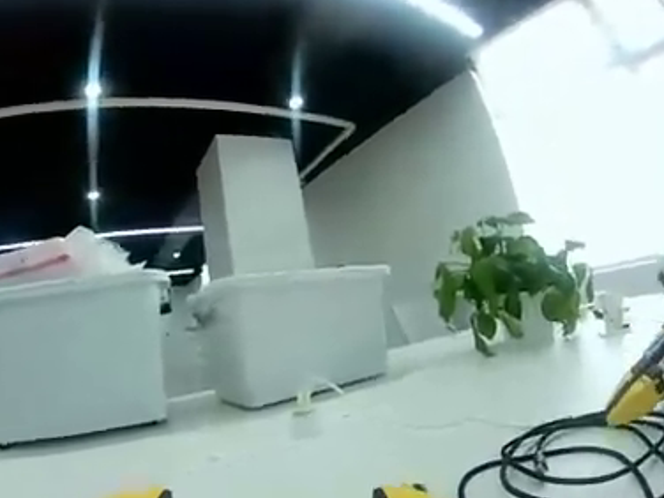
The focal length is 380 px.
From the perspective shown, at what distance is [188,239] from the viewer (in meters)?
5.248

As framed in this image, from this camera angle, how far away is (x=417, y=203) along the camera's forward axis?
10.697 ft

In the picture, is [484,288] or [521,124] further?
[521,124]

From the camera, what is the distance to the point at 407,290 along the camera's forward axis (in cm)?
338.7

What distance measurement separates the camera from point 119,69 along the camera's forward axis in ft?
7.395

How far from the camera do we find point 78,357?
49.4 cm

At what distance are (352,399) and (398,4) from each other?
2648 mm

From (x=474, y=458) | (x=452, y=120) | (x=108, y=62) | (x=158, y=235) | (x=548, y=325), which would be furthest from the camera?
(x=158, y=235)

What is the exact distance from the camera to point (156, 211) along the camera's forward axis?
4481mm

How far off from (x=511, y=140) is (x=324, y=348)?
2.423m

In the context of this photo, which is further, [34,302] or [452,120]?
[452,120]

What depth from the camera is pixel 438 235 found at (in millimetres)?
3058

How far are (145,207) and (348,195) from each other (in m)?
2.547

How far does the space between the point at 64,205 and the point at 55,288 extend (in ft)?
13.824

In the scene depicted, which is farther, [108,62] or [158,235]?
[158,235]

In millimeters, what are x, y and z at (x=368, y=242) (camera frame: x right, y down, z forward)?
(375, -68, 3853)

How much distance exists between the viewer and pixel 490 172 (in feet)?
8.534

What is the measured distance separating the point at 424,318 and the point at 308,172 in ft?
11.199

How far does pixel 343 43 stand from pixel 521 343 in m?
2.559

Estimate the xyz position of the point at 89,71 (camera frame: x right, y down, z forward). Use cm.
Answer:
(-170.3, -142.7, 212.2)

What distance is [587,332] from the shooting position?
0.772m

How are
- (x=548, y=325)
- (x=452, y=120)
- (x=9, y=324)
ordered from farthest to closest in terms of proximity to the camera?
1. (x=452, y=120)
2. (x=548, y=325)
3. (x=9, y=324)

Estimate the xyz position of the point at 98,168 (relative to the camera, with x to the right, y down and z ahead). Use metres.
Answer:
(-2.422, -0.958, 3.346)
